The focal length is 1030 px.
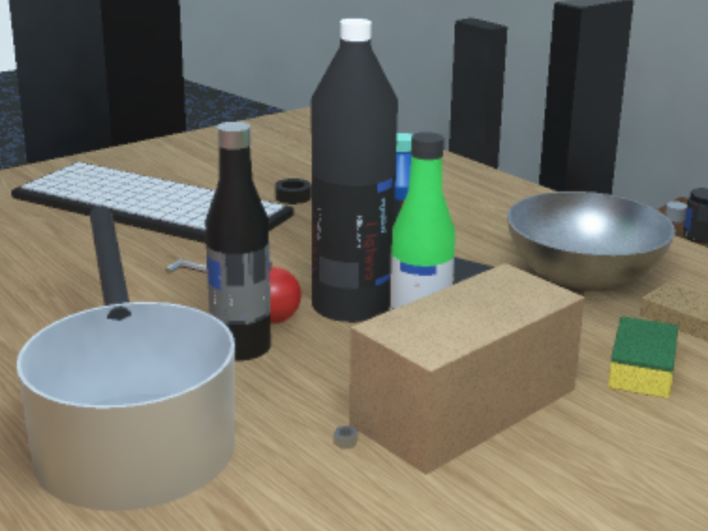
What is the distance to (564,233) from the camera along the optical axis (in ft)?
4.15

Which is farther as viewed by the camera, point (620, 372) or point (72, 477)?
point (620, 372)

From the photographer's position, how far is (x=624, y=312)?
44.32 inches

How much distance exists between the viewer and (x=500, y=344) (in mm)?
871

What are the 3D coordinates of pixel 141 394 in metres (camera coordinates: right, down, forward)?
(-0.193, 0.118, 0.964)

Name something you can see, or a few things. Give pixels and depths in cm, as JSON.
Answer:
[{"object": "sponge", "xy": [643, 357], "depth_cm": 96.8}, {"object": "box", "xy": [462, 364], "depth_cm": 84.4}, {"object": "bottle", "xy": [354, 181], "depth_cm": 103.3}]

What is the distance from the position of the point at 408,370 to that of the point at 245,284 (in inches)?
8.80

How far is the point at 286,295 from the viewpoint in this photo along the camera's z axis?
1067mm

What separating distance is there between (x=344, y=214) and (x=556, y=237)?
335 millimetres

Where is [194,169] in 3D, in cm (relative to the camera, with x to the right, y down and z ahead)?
(-23.3, -14.1, 152.3)

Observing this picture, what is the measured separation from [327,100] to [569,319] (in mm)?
317

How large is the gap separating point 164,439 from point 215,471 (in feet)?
0.23

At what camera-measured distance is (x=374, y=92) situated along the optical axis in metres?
1.01

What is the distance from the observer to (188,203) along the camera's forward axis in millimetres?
1362

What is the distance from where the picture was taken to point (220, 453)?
0.86 m

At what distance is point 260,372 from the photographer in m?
1.01
